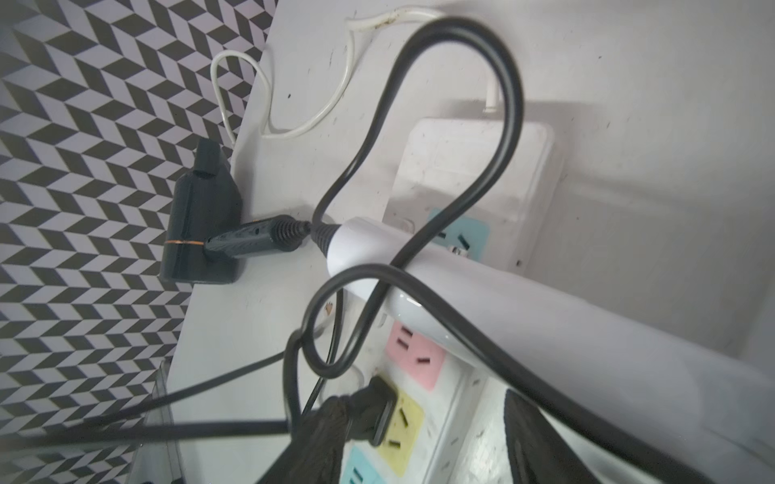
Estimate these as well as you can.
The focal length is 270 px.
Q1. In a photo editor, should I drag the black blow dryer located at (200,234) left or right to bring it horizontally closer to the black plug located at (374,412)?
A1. Right

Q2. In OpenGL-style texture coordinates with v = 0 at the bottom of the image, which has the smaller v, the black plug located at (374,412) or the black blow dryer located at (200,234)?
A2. The black plug

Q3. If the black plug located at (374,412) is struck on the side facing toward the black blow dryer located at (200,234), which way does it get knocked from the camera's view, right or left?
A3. Right

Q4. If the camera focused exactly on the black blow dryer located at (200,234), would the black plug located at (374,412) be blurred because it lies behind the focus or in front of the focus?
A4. In front of the focus

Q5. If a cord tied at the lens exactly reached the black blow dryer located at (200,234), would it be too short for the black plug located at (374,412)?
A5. No

